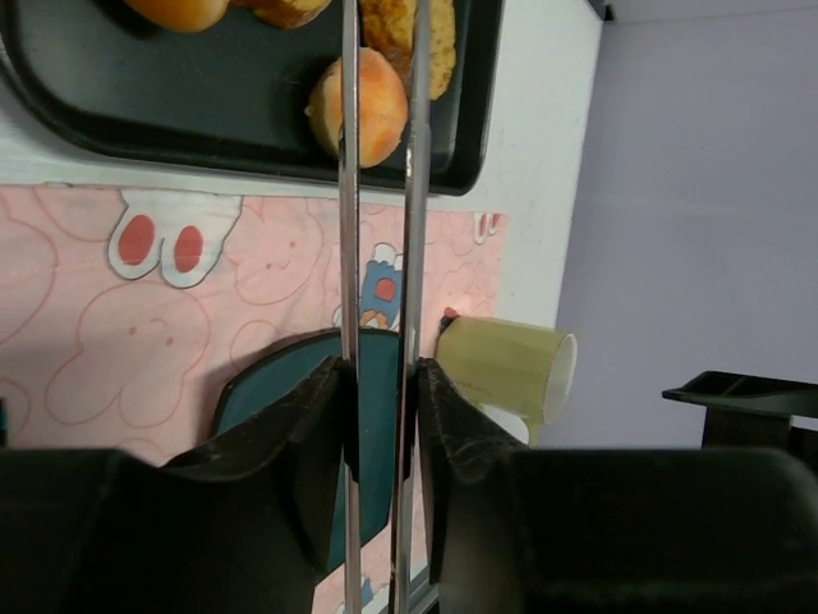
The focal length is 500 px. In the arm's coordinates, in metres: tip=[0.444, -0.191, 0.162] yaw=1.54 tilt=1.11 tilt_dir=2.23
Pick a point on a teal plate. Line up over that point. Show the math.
Teal plate: pixel (378, 384)
Where the gripper would land: (128, 302)
Gap right in the picture ≈ 0.162 m
Gap up in the picture ≈ -0.096 m
Picture right, in the arm's axes = (cos(yaw), sin(yaw)) = (cos(1.54), sin(1.54)) = (0.031, 1.000)
Picture up, in the arm's axes = (-sin(yaw), cos(yaw)) = (-1.000, 0.031)
Move = gap right × picture right + gap up × picture up = 0.162 × (0.031, 1.000) + (-0.096) × (-1.000, 0.031) = (0.101, 0.159) m
Goal = tip + move = (0.444, -0.191) + (0.101, 0.159) = (0.545, -0.032) m
Distance to move = √(0.101² + 0.159²) = 0.188 m
Lined up before moving (within 0.02 m)? 0.188 ≥ 0.02, so no
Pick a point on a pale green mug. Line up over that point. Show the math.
Pale green mug: pixel (505, 365)
Where the gripper would land: (128, 302)
Gap right in the picture ≈ 0.265 m
Gap up in the picture ≈ -0.104 m
Picture right, in the arm's axes = (cos(yaw), sin(yaw)) = (cos(1.54), sin(1.54)) = (0.031, 1.000)
Picture up, in the arm's axes = (-sin(yaw), cos(yaw)) = (-1.000, 0.031)
Move = gap right × picture right + gap up × picture up = 0.265 × (0.031, 1.000) + (-0.104) × (-1.000, 0.031) = (0.112, 0.262) m
Goal = tip + move = (0.444, -0.191) + (0.112, 0.262) = (0.556, 0.071) m
Distance to move = √(0.112² + 0.262²) = 0.285 m
Lined up before moving (within 0.02 m)? 0.285 ≥ 0.02, so no
